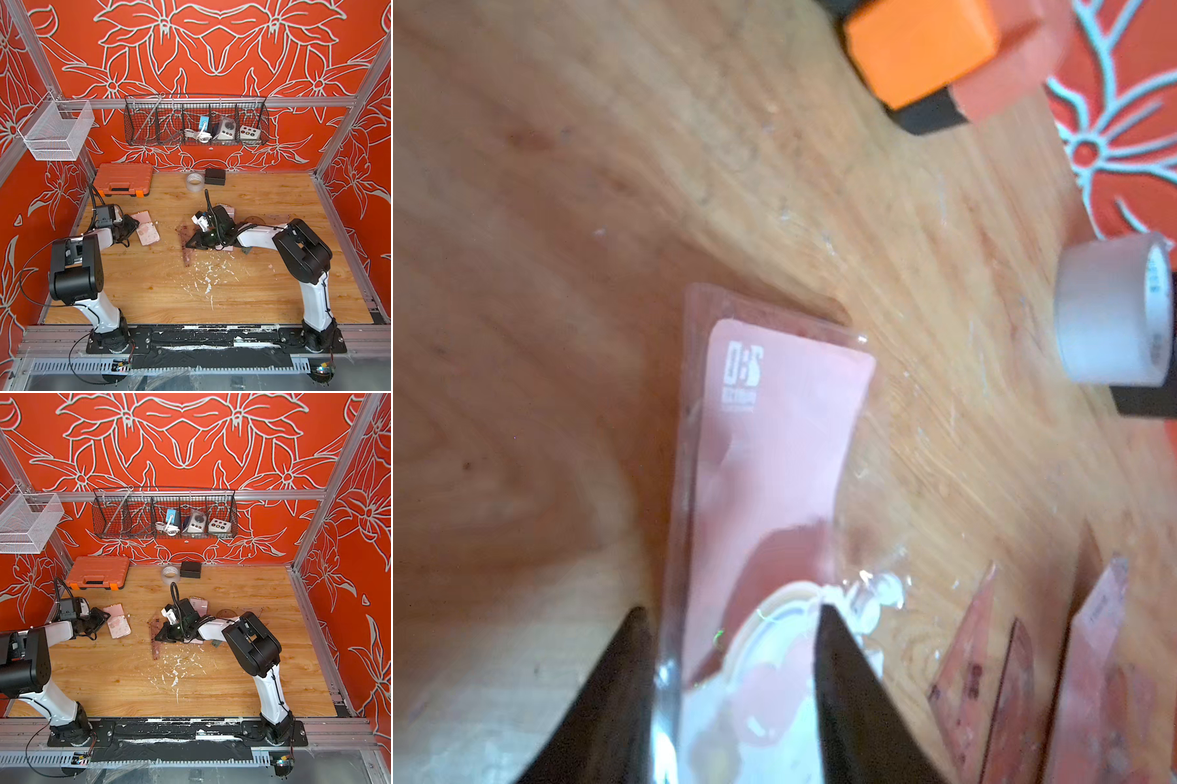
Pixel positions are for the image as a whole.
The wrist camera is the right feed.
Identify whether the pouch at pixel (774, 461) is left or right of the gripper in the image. right
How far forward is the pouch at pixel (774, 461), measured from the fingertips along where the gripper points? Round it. 5 cm
